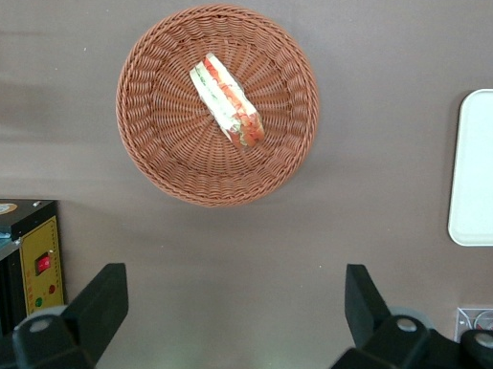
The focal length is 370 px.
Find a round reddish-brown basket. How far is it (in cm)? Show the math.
Pixel: (153, 162)
Edge pixels: (206, 5), (228, 205)
Size in the image = √((228 - 206)² + (205 - 5)²) = 201 px
True size ≈ 29.1 cm
Depth = focal length · true size / size in the image = 370 · 29.1 / 201 = 53.6 cm
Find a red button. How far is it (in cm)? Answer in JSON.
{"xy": [43, 264], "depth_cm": 57.3}
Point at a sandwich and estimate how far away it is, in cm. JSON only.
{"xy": [226, 99], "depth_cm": 48.6}
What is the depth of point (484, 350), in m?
0.092
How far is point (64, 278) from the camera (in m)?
0.644
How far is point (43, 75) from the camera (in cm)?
58.2
